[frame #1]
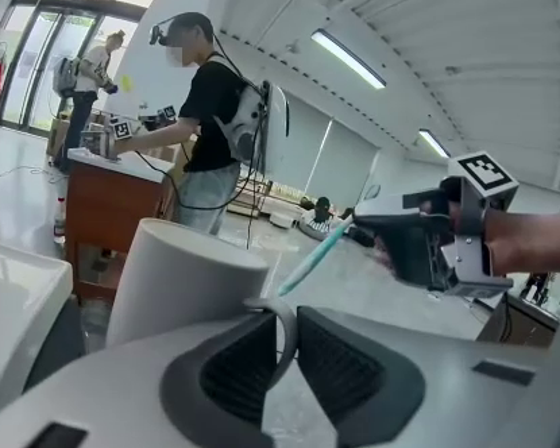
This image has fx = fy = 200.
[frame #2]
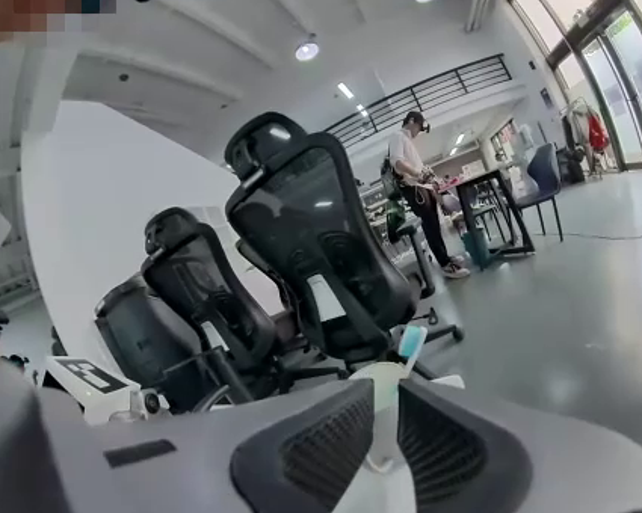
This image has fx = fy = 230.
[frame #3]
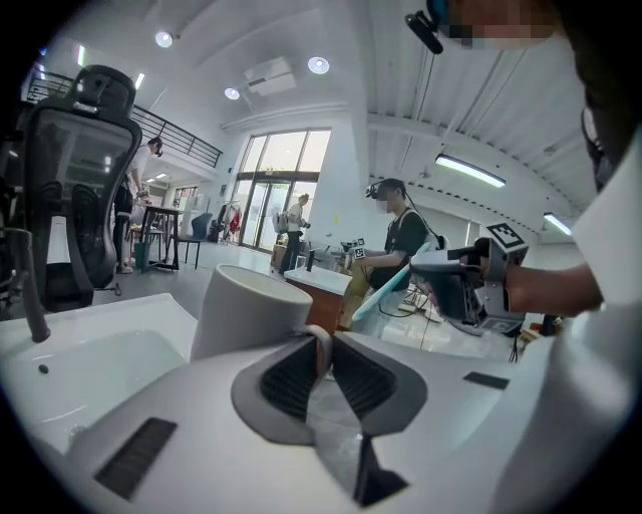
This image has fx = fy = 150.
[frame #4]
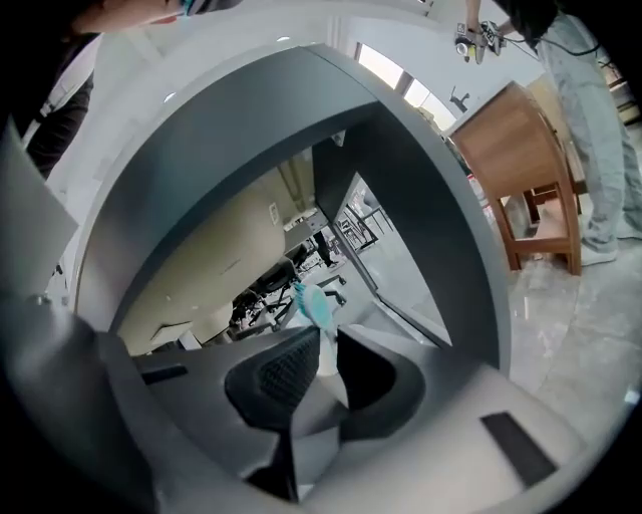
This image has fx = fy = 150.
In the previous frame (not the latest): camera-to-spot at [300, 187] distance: 14.3 ft
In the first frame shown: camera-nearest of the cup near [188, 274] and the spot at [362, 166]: the cup near [188, 274]
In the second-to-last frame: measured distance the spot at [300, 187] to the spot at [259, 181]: 5.4 ft
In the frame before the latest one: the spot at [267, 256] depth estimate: 14.0 ft
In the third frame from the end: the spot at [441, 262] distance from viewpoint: 6.3 ft
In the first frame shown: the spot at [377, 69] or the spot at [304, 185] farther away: the spot at [304, 185]
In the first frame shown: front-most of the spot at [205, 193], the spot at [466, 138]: the spot at [205, 193]
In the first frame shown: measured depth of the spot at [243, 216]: 12.2 ft
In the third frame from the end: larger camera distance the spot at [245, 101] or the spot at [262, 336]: the spot at [245, 101]
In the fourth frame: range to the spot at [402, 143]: 0.2 ft
